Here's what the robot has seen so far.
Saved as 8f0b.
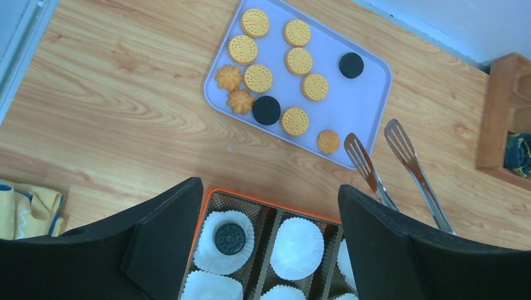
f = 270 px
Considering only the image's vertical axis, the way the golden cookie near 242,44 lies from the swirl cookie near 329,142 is up.
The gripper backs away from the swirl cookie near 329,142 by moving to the left.
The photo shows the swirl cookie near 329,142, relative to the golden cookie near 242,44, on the right.
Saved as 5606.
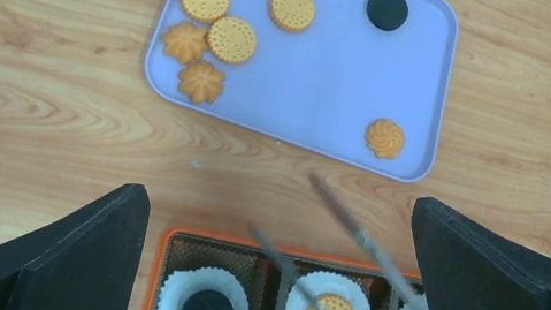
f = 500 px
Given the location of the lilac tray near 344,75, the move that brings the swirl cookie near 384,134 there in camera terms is 0.04 meters left, 0.06 meters up and 0.01 meters forward.
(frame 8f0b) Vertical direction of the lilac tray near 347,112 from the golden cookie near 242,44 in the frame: down
